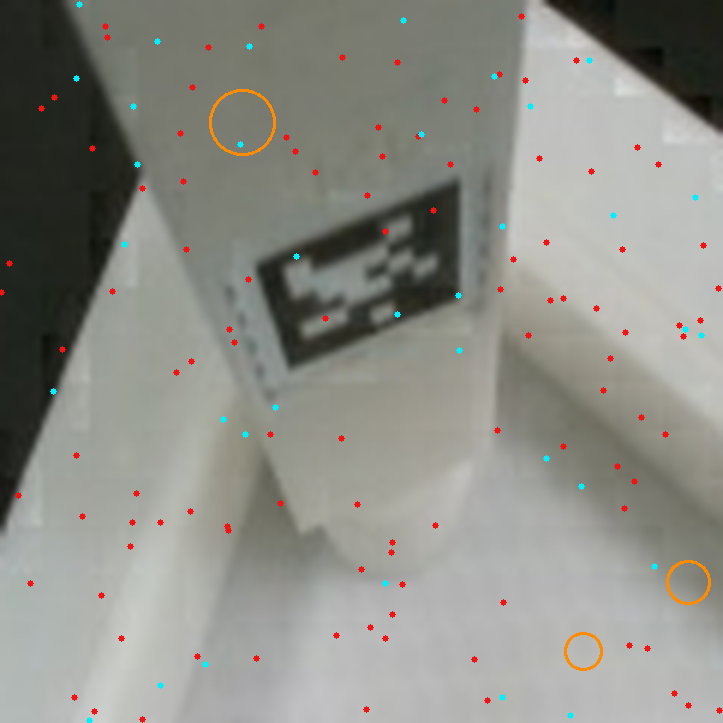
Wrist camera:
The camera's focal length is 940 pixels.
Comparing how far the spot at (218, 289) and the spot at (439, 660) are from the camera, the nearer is the spot at (218, 289).
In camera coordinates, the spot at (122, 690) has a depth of 15.0cm.
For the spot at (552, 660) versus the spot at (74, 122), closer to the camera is the spot at (552, 660).
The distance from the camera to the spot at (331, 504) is 14.4cm.
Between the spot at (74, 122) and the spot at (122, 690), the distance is 7.9cm.
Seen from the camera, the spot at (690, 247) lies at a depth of 15.1cm.
